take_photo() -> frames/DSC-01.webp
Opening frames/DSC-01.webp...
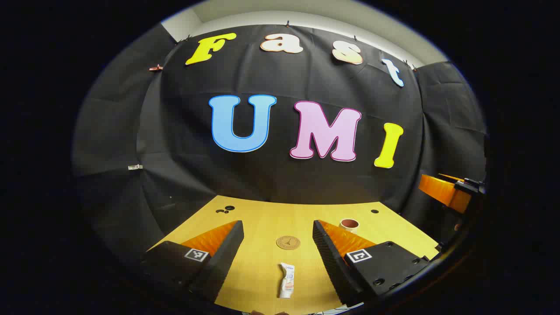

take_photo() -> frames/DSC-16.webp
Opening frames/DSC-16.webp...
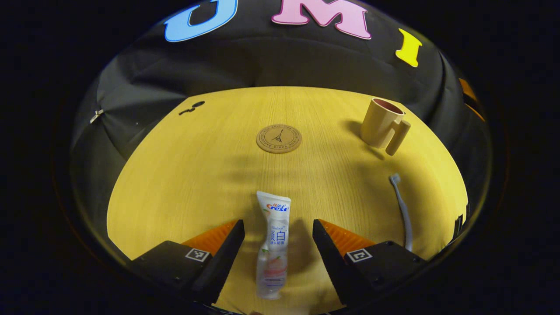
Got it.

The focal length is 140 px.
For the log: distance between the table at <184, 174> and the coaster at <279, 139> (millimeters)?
203
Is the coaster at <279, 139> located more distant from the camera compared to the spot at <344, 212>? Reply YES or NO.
YES
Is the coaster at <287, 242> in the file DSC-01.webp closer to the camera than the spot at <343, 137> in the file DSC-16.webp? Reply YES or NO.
NO
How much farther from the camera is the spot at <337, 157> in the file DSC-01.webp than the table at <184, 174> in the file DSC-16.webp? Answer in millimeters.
458
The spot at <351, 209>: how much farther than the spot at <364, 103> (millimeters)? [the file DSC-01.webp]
97
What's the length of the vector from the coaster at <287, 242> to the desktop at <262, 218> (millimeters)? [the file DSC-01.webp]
195
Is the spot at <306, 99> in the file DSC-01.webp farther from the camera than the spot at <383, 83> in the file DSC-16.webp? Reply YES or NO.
YES
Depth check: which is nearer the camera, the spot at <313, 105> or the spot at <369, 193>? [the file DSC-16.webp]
spot at <369, 193>
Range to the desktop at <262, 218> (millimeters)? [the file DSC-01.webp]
591
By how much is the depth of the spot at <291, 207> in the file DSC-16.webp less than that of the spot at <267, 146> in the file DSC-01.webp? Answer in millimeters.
492
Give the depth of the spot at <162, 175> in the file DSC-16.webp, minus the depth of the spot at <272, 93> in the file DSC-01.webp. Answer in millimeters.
-399
